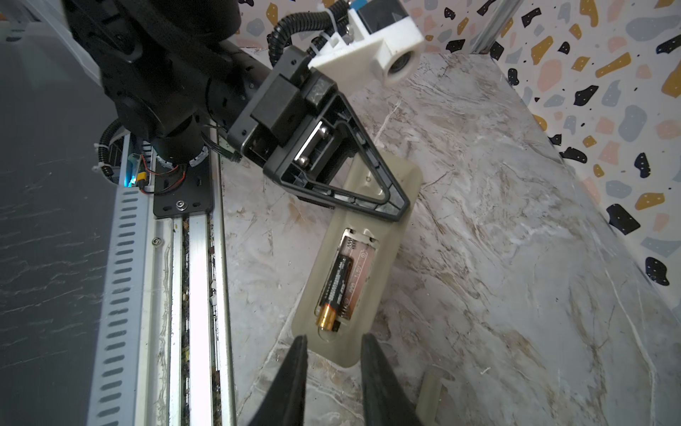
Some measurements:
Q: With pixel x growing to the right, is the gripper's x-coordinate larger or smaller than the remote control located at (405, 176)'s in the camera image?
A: Smaller
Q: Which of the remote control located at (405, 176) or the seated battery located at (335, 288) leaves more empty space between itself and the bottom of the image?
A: The remote control
